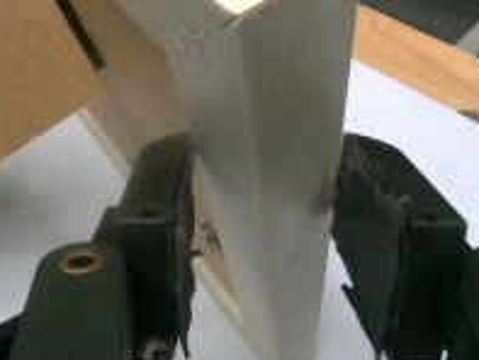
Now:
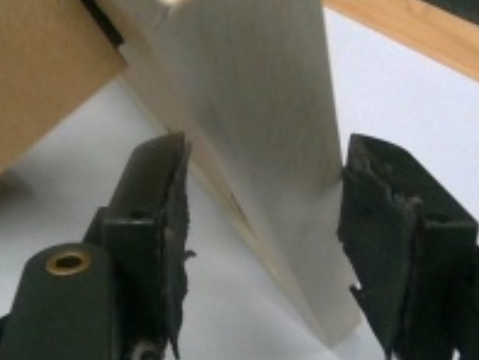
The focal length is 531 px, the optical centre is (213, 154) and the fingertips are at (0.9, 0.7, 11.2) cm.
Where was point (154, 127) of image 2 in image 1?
[108, 153]
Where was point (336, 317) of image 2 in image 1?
[295, 352]
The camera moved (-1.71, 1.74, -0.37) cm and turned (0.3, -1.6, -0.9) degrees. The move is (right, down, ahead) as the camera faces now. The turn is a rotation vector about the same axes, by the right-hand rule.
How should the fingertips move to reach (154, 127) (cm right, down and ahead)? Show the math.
Same point in image 1: (108, 153)
Lens distortion: small
Without the rotation = (108, 153) rotated by (-0.3, 1.6, 0.9) degrees = (123, 154)
Shift in x = 123 - 154 = -31 px
Pixels from centre = 123 - 213 = -90 px
Depth = (focal length * move right - pixels from centre * move ahead) / shift = (531 * (-1.71) - (-90) * (-0.37)) / (-31) = (-908.01 - 33.3) / (-31) = -941.31 / (-31) = 30.4 cm
Right of the camera = (x - centre x) * depth / focal length = (154 - 213) * 30.4 / 531 = -3.4 cm
Down from the camera = (y - centre y) * depth / focal length = (127 - 154) * 30.4 / 531 = -1.5 cm
From the fingertips = (right, down, depth) - fingertips = (-3.4, -1.5, 30.4) - (0.9, 0.7, 11.2) = (-4.3, -2.2, 19.2) cm
Between the fingers? no
